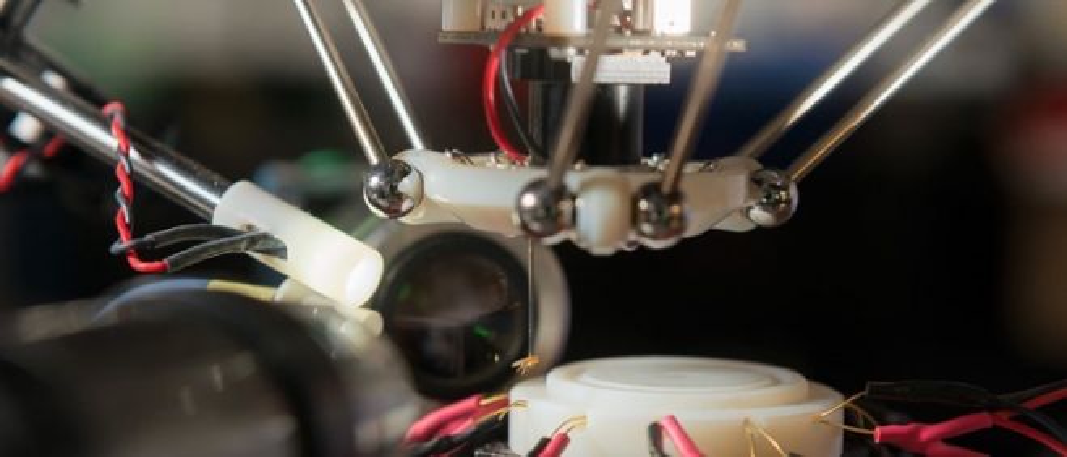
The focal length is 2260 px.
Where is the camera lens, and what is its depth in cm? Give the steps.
Position in the image: (455, 313)
Edge pixels: (442, 234), (470, 392)
Span in pixels = sqrt((470 - 442)^2 + (392 - 234)^2) = 160 px
Physical span: about 2.1 cm
Depth = focal length * physical span / span in pixels = 2260 * 2.1 / 160 = 29.7 cm
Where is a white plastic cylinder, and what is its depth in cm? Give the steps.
Position in the image: (305, 245)
Edge pixels: (222, 195), (374, 289)
Span in pixels = sqrt((374 - 222)^2 + (289 - 195)^2) = 179 px
Physical span: about 2.1 cm
Depth = focal length * physical span / span in pixels = 2260 * 2.1 / 179 = 26.5 cm
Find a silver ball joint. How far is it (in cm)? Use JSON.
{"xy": [659, 216], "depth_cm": 22.2}
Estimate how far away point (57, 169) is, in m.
0.336
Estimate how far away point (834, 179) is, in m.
0.313
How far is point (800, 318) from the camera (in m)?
0.316
